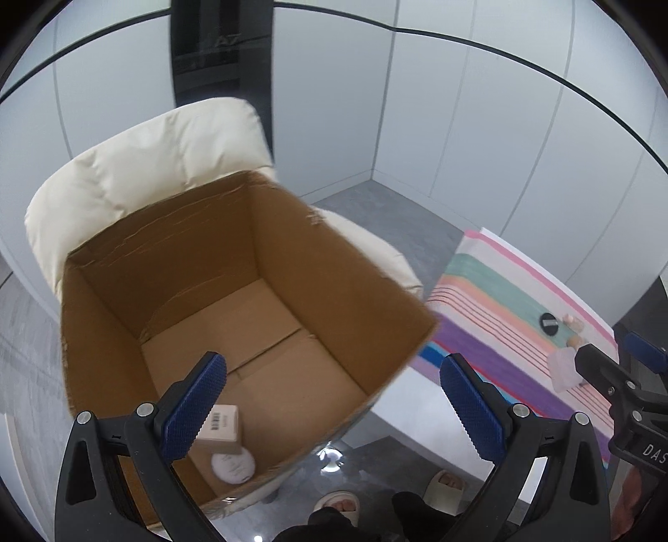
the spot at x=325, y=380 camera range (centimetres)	34.9
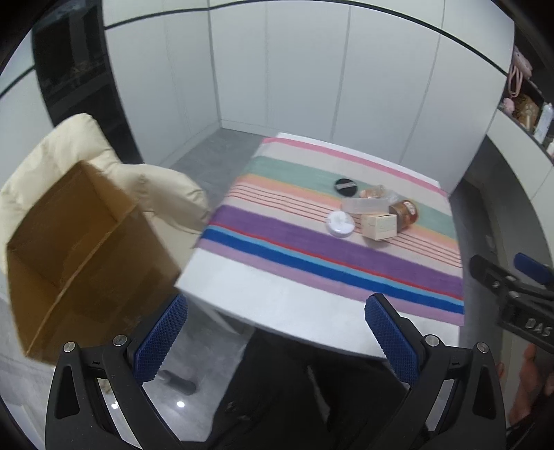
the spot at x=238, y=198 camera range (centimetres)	44.9
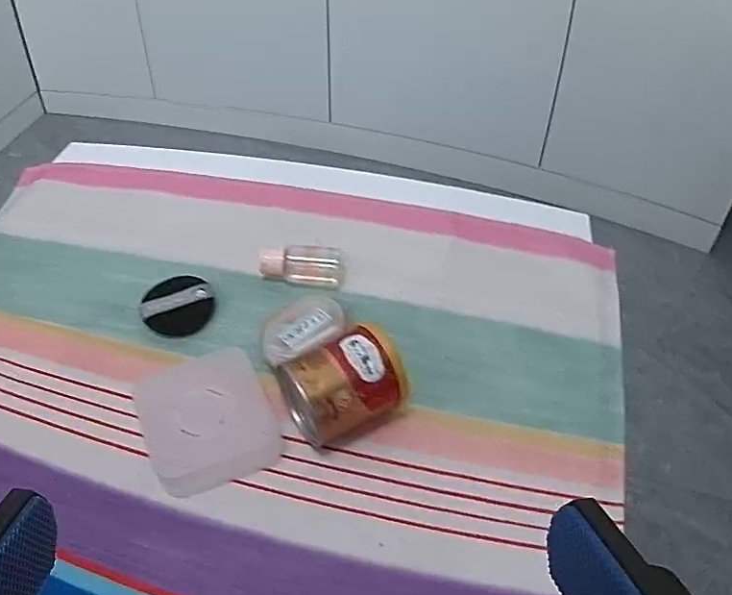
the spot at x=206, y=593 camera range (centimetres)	28.8
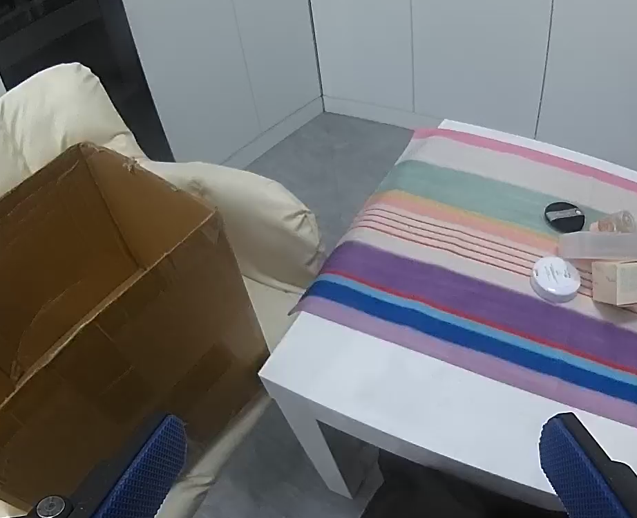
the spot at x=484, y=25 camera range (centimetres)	111.2
